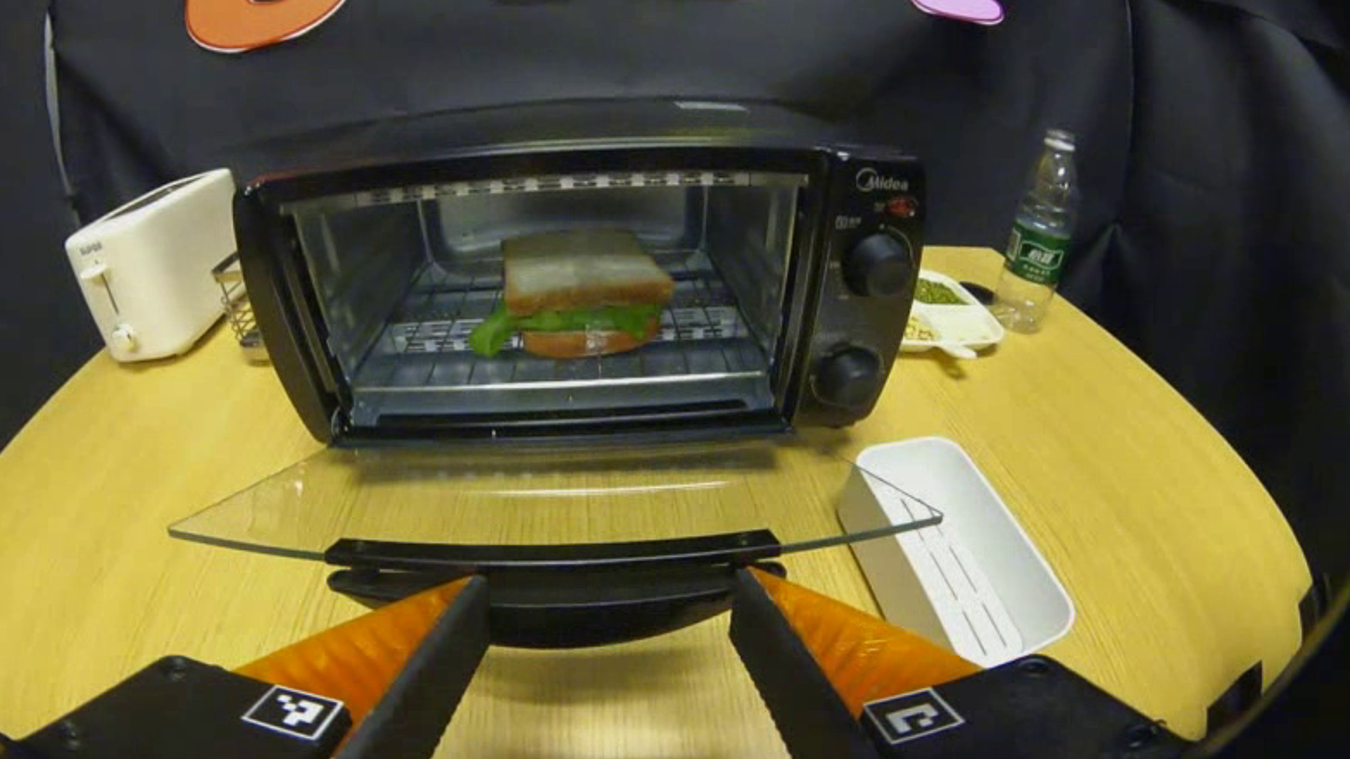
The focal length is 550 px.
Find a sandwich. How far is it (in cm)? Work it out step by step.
Pixel: (586, 280)
Edge pixels: (503, 294), (670, 294)
Apparent size = 670 - 503 = 167 px
Real size ≈ 9.3 cm
Depth = focal length * real size / apparent size = 550 * 9.3 / 167 = 30.6 cm
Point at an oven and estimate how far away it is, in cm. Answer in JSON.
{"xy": [717, 366], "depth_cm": 30.4}
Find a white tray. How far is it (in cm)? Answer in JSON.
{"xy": [962, 582], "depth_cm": 17.8}
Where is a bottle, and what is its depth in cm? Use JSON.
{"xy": [1053, 202], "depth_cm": 33.3}
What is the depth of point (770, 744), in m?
0.153
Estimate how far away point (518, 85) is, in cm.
53.9
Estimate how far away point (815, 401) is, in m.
0.277
